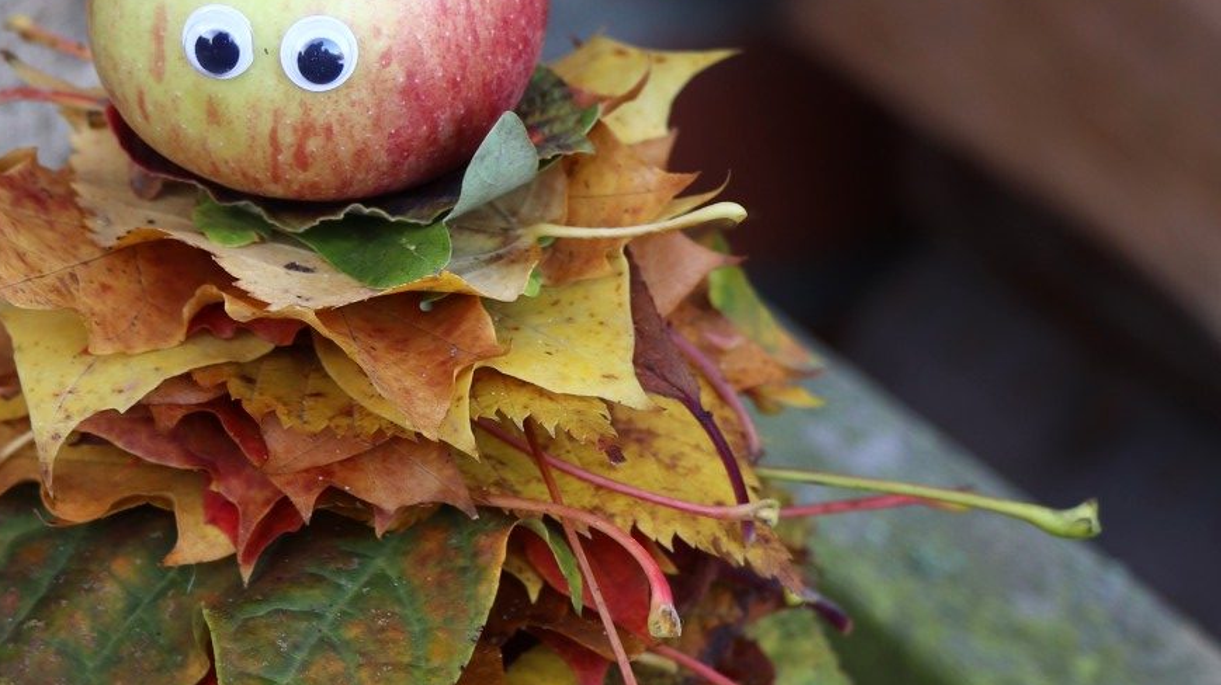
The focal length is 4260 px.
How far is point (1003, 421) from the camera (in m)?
1.41
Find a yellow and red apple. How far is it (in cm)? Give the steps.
Position in the image: (316, 18)
Opposite edges: (94, 18), (543, 13)
Size in the image = √((543 - 94)² + (18 - 13)²) = 449 px
Actual size ≈ 7.3 cm
Distance from the camera = focal length · actual size / size in the image = 4260 · 7.3 / 449 = 69.3 cm
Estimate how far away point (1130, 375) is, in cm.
138.1
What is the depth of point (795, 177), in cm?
153.9
